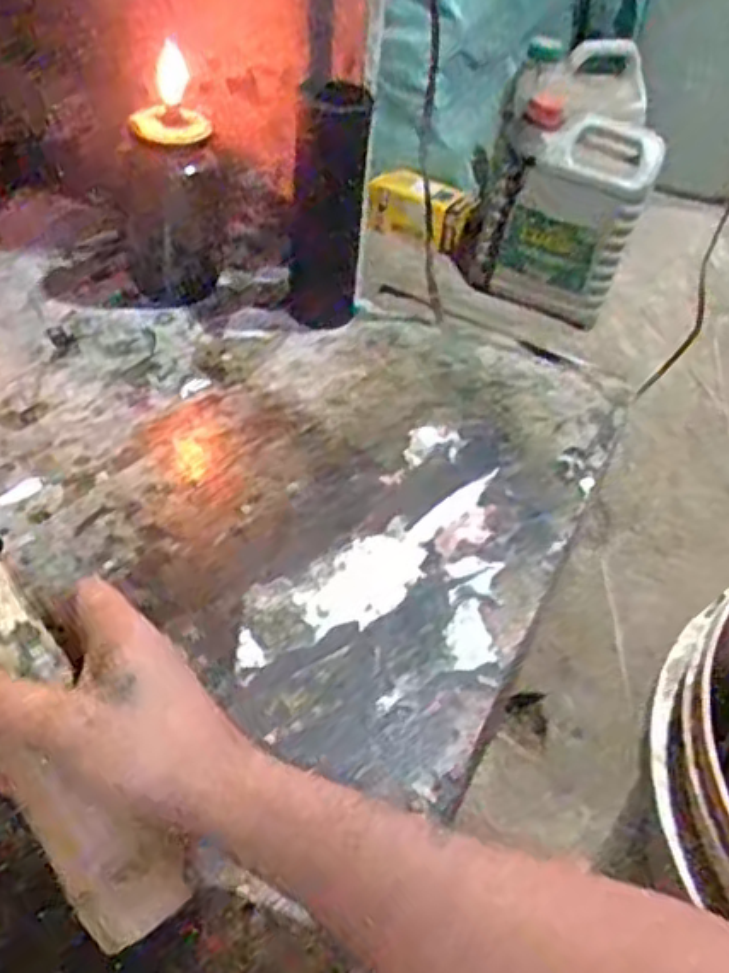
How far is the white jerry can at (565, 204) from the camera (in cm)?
117.3
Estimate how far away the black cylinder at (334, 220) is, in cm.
76.2
